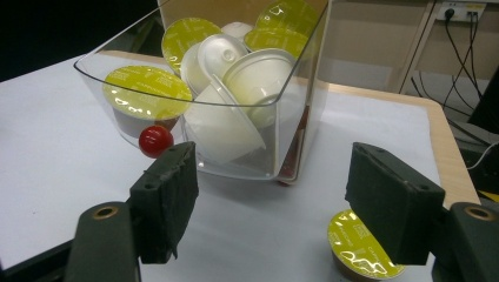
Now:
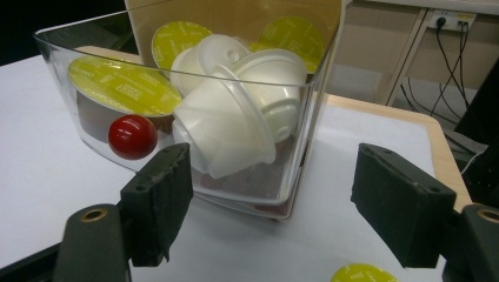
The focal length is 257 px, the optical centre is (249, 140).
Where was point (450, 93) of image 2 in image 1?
[462, 84]
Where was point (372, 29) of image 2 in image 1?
[379, 25]
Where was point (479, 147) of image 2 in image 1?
[494, 138]
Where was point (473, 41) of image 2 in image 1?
[484, 31]
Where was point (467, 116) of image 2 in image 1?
[481, 107]
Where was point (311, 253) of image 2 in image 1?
[315, 210]
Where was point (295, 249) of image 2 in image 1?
[302, 207]
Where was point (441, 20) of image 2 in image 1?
[450, 12]
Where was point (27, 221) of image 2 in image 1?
[77, 188]
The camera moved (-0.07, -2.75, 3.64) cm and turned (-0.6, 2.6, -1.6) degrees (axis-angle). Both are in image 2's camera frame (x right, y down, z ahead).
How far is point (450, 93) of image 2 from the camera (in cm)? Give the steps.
Same point in image 1: (462, 84)
Lens distortion: small
Without the rotation = (462, 84) rotated by (0.6, -2.6, 1.6) degrees = (445, 89)
Shift in x = 445 − 450 = -5 px, too small to triangulate
Depth ≈ 140.9 cm
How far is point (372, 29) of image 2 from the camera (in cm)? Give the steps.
Same point in image 1: (379, 25)
Lens distortion: small
Without the rotation = (379, 25) rotated by (0.6, -2.6, 1.6) degrees = (368, 28)
Shift in x = 368 − 372 = -4 px, too small to triangulate
Depth ≈ 134.6 cm
